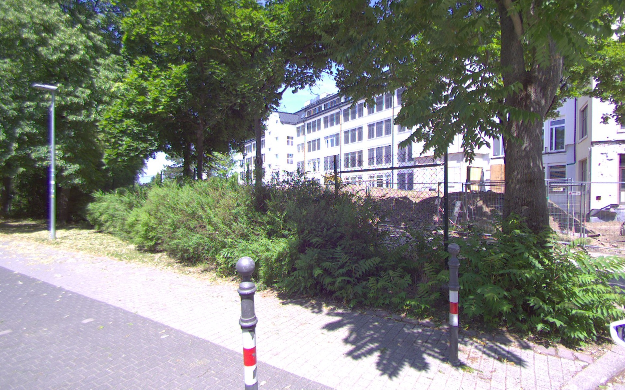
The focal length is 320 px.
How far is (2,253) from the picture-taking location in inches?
297

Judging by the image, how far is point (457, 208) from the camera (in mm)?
13158

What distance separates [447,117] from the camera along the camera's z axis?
3375 mm

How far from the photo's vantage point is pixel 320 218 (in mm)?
4975

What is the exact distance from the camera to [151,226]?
770 cm

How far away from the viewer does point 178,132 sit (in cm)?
1242

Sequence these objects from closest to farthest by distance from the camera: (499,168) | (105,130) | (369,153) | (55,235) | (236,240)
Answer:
(499,168), (236,240), (105,130), (55,235), (369,153)

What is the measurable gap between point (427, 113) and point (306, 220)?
7.57 feet

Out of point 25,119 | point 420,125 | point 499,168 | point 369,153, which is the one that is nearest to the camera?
point 420,125

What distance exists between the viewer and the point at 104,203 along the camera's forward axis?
36.3 ft

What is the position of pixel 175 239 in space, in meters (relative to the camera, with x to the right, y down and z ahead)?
(-2.71, 0.78, 6.23)

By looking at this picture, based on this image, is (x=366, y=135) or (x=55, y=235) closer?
(x=55, y=235)

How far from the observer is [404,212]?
15.8 m

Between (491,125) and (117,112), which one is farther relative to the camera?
(117,112)

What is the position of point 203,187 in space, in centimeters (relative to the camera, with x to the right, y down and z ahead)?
(-243, -21, 700)

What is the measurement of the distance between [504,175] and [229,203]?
449cm

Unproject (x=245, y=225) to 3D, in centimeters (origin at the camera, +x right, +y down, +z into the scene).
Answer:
(-122, 48, 564)

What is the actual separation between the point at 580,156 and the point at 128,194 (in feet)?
106

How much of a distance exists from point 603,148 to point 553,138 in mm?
14680

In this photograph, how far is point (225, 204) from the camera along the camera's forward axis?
6111 mm

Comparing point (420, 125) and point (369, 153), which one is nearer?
point (420, 125)

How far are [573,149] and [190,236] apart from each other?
34138 mm

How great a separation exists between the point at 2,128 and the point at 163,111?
5.53m
